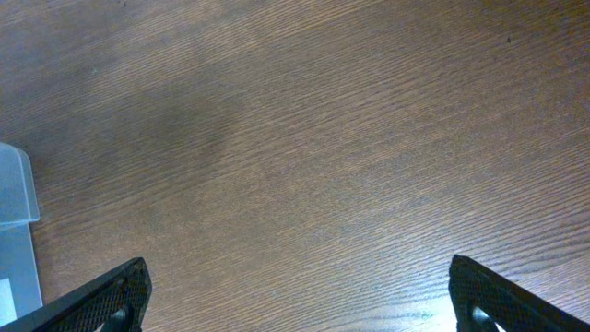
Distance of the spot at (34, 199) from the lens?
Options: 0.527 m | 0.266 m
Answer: 0.266 m
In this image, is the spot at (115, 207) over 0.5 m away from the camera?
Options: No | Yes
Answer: No
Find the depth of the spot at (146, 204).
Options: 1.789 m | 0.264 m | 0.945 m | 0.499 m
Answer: 0.264 m
